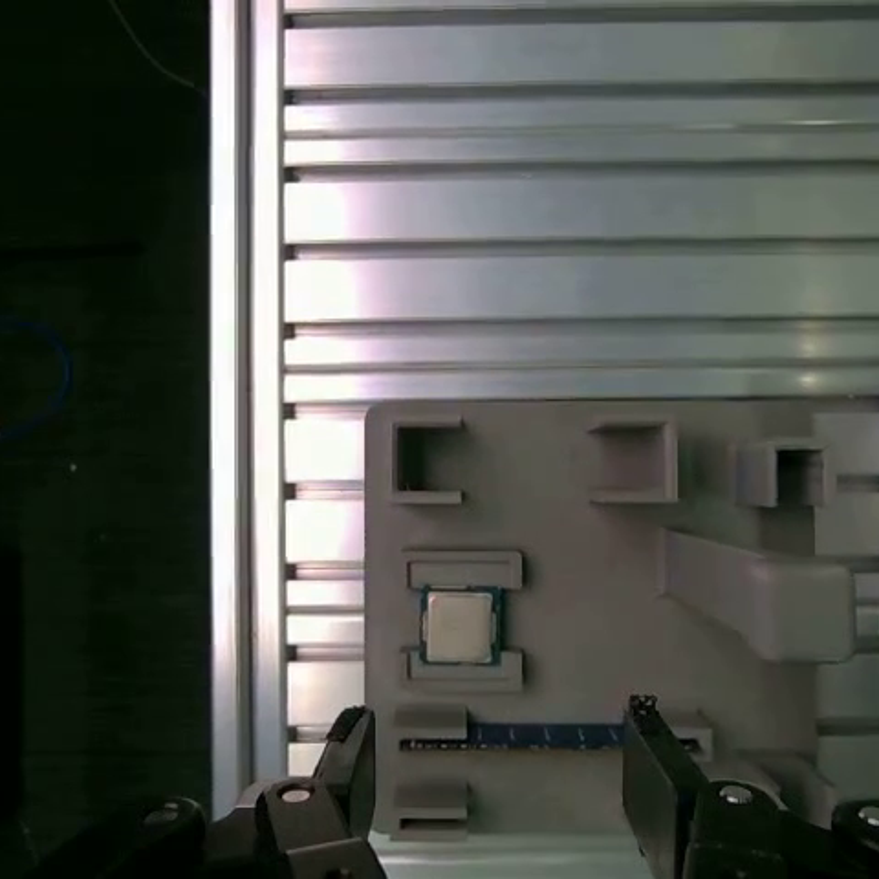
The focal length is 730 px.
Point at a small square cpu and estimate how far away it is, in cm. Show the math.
Pixel: (460, 618)
Edges: (422, 625), (500, 625)
Size in pixels = 500 - 422 = 78 px
True size ≈ 3.7 cm
Distance = focal length · true size / size in pixels = 730 · 3.7 / 78 = 34.6 cm
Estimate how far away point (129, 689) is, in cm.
119.1
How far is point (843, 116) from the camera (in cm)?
36.2
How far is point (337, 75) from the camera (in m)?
0.37
